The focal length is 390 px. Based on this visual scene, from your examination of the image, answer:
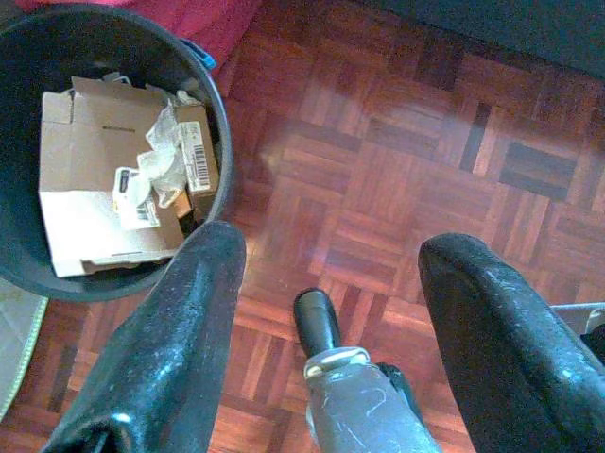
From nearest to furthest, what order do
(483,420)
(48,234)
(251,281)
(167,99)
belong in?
(483,420)
(48,234)
(167,99)
(251,281)

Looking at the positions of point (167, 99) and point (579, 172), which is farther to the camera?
point (579, 172)

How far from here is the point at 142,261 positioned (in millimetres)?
474

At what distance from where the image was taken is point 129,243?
47.8cm

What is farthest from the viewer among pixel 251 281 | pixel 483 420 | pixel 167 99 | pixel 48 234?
pixel 251 281

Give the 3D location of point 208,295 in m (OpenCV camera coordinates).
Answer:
(-0.017, 0.012, 0.068)

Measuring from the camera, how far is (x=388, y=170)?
65.5 cm

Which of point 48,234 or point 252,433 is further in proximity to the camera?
point 252,433

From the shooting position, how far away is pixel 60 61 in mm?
438

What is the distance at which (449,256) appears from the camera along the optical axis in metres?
0.086

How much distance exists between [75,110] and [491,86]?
2.116 feet

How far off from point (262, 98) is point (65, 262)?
0.392 metres

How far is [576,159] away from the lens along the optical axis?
66.9 centimetres

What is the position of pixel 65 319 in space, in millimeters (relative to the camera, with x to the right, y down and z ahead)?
(-410, 158, 648)

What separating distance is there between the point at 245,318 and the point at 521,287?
612 mm

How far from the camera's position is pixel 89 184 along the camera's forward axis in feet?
1.543

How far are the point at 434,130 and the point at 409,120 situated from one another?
0.153ft

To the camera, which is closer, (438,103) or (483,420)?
(483,420)

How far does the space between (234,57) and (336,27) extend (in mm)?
180

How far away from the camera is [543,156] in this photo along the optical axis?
0.666 m

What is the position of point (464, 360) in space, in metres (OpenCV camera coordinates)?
(0.033, 0.027, 0.078)

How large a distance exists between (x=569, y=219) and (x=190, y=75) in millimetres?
663

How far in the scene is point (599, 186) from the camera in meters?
0.670
